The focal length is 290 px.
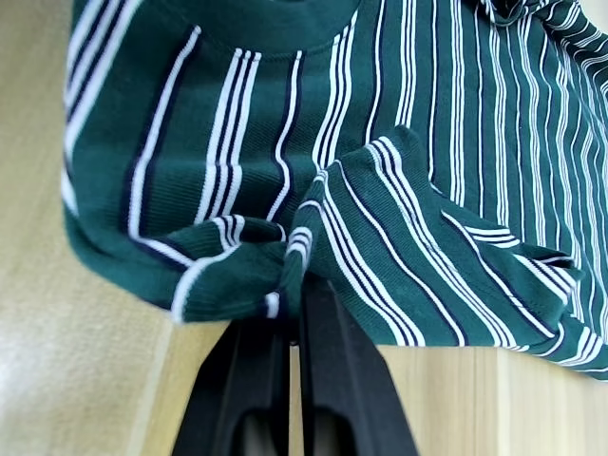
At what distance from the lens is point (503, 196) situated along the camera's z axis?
0.172m

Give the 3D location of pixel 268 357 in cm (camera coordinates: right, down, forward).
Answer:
(-0.8, 2.5, 6.4)

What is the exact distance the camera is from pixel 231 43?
4.42 inches

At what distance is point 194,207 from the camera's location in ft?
0.321

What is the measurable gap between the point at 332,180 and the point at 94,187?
0.083 m

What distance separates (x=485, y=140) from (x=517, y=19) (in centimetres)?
13.5

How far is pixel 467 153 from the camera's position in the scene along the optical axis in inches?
6.51

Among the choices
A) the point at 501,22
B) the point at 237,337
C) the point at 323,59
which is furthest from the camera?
the point at 501,22

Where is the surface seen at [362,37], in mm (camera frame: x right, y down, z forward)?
(29, -102, 142)

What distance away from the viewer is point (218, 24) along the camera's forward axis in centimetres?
10.9

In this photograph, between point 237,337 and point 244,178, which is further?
point 244,178

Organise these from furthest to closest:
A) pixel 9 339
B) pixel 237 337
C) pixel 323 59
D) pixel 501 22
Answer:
pixel 501 22
pixel 323 59
pixel 9 339
pixel 237 337

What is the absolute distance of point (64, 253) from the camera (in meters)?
0.100

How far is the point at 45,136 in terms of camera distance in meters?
0.103

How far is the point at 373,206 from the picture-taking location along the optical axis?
0.404ft

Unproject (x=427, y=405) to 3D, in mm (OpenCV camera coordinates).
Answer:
(64, 83, 149)

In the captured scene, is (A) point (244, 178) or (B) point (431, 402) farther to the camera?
(B) point (431, 402)

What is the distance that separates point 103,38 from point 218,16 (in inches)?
1.64

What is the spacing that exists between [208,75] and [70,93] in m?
0.047

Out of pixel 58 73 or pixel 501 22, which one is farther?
pixel 501 22

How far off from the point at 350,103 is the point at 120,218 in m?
0.105

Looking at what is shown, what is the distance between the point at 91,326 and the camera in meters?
0.099

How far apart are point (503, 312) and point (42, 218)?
0.197 m
